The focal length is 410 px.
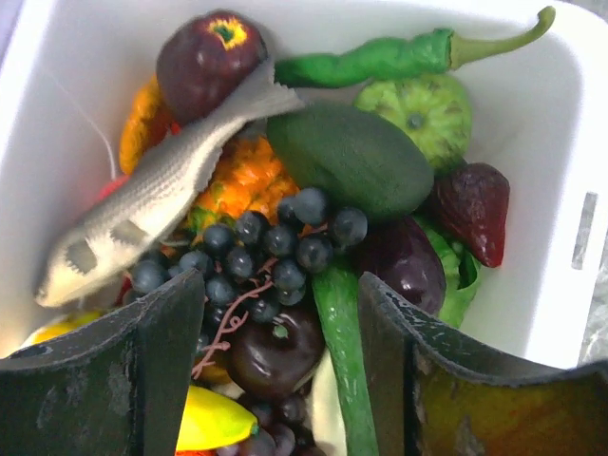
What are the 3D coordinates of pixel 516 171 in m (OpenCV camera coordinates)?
(0.125, -0.033, 0.242)

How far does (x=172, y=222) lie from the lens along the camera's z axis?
236 mm

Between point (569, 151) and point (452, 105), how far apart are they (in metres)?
0.066

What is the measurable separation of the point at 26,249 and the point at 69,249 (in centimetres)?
3.0

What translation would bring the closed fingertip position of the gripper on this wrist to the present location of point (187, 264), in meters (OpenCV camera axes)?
(-0.053, 0.001, 0.067)

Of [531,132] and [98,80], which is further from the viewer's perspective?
[98,80]

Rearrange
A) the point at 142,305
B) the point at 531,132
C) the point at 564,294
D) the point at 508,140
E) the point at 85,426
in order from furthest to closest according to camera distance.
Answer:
1. the point at 508,140
2. the point at 531,132
3. the point at 564,294
4. the point at 142,305
5. the point at 85,426

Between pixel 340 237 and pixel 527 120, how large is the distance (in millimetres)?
134

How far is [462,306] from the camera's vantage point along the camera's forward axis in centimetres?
23.7

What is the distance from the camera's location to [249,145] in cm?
26.7

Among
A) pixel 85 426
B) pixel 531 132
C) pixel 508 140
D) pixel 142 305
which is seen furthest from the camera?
pixel 508 140

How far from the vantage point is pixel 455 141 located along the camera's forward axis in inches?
9.41

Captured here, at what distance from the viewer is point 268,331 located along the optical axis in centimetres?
23.4

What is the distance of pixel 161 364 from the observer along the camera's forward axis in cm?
9.8

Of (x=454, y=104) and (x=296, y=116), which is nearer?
(x=296, y=116)

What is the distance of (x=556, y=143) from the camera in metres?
0.210

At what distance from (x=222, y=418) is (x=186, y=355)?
119mm

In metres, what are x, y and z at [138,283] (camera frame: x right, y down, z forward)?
(-0.087, 0.029, 0.212)

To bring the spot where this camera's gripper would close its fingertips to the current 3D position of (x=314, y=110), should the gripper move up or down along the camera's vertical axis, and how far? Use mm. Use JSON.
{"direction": "up", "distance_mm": 79}

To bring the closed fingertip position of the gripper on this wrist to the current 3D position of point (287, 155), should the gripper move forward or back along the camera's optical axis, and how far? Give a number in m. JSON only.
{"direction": "forward", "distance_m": 0.073}

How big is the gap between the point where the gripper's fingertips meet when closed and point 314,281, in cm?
9.4

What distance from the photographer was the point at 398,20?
0.222m

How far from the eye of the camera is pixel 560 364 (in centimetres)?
18.8

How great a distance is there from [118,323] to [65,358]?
0.073ft

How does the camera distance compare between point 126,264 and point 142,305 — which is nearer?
point 142,305

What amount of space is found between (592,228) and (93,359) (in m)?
0.212

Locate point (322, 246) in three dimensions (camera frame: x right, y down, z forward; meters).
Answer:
(0.009, 0.009, 0.201)
